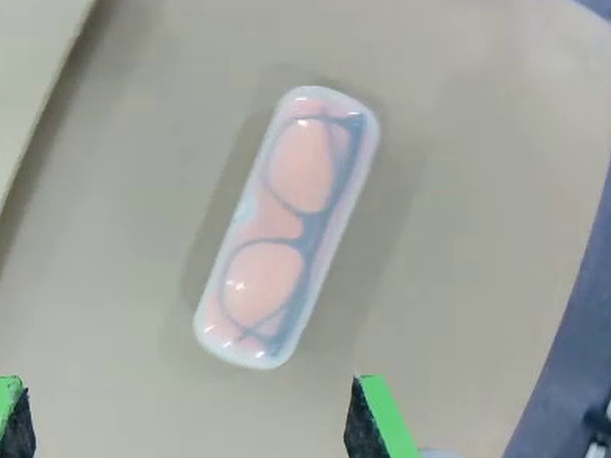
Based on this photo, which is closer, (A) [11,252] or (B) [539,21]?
(A) [11,252]

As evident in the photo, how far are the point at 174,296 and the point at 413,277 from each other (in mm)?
145

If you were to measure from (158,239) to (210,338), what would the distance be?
6.7 cm

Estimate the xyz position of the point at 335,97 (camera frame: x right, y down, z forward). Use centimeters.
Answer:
(1.9, -7.8, 33.2)

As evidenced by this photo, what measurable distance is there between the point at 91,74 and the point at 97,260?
0.371 feet

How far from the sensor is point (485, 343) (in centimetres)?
35.3

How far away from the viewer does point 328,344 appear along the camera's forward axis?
13.42 inches

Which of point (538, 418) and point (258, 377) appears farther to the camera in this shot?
point (538, 418)

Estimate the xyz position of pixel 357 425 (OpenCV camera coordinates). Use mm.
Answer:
(13, 47, 130)

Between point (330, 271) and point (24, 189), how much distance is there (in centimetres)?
19.3

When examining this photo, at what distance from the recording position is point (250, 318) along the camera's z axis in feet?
1.097

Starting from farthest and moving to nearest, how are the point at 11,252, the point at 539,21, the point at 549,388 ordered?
the point at 549,388 > the point at 539,21 > the point at 11,252

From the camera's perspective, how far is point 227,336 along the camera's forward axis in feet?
1.093

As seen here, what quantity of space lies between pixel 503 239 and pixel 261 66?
18.6cm

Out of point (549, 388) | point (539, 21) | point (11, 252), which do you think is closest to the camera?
point (11, 252)

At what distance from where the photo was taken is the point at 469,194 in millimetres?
347

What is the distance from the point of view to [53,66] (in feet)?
0.941

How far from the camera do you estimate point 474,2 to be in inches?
13.50

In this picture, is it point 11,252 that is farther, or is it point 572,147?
point 572,147

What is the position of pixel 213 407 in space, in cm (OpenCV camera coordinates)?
(-5.5, 11.0, 33.5)

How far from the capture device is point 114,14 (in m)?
0.316

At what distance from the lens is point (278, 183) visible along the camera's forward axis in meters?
0.332

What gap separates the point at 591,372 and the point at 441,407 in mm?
1163
